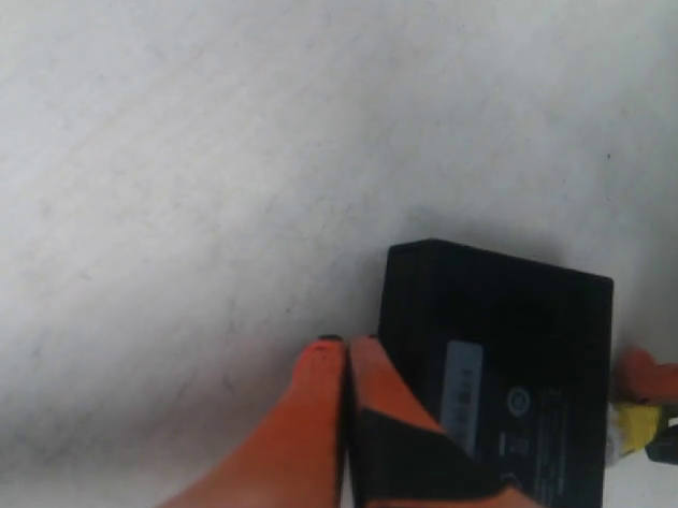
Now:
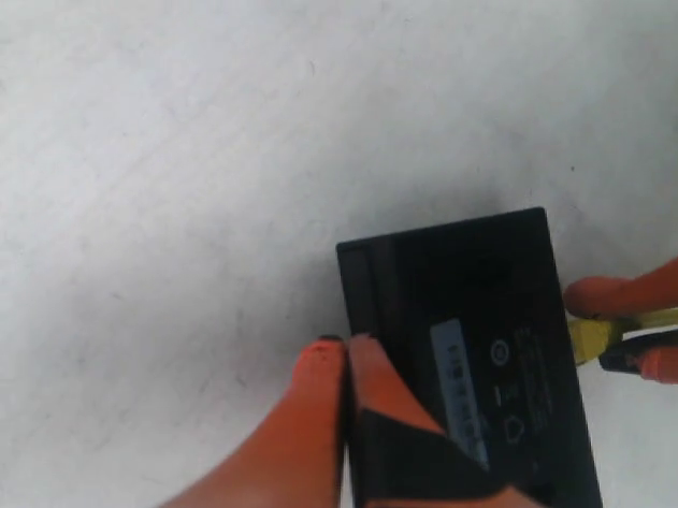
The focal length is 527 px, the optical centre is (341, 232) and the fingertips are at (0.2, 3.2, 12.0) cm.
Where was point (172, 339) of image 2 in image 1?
[149, 331]
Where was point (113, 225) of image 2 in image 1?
[83, 187]
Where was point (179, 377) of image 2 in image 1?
[155, 376]
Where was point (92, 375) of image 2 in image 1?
[49, 371]
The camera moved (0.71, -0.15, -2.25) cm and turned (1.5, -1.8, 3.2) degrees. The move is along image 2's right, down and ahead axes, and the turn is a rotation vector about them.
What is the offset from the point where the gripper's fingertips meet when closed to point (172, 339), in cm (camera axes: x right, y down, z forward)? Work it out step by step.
Same point in image 1: (149, 331)
Lens distortion: small
Without the rotation = (149, 331) rotated by (-1.5, 1.8, -3.2) degrees = (173, 354)
Parallax in y = 354 - 339 = 15 px
Pixels from centre = 354 - 232 = 122 px
Depth = (focal length * move down - pixels from centre * move ahead) / parallax = (527 * (-0.15) - 122 * (-2.25)) / 15 = (-79.05 - (-274.5)) / 15 = 195.45 / 15 = 13.0 cm
Right of the camera = (x - centre x) * depth / focal length = (172 - 341) * 13.0 / 527 = -4.2 cm
Down from the camera = (y - centre y) * depth / focal length = (339 - 232) * 13.0 / 527 = 2.6 cm
From the fingertips = (right, down, depth) - fingertips = (-4.2, 2.6, 13.0) - (0.2, 3.2, 12.0) = (-4.4, -0.6, 1.0) cm
Would the fingertips close on that exact spot? maybe
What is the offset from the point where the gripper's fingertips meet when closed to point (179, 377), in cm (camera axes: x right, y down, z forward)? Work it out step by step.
Same point in image 1: (155, 376)
Lens distortion: small
Without the rotation = (155, 376) rotated by (-1.5, 1.8, -3.2) degrees = (181, 399)
Parallax in y = 399 - 377 = 22 px
Pixels from centre = 399 - 232 = 167 px
Depth = (focal length * move down - pixels from centre * move ahead) / parallax = (527 * (-0.15) - 167 * (-2.25)) / 22 = (-79.05 - (-375.75)) / 22 = 296.7 / 22 = 13.5 cm
Right of the camera = (x - centre x) * depth / focal length = (179 - 341) * 13.5 / 527 = -4.1 cm
Down from the camera = (y - centre y) * depth / focal length = (377 - 232) * 13.5 / 527 = 3.7 cm
From the fingertips = (right, down, depth) - fingertips = (-4.1, 3.7, 13.5) - (0.2, 3.2, 12.0) = (-4.3, 0.5, 1.5) cm
Would the fingertips close on that exact spot? maybe
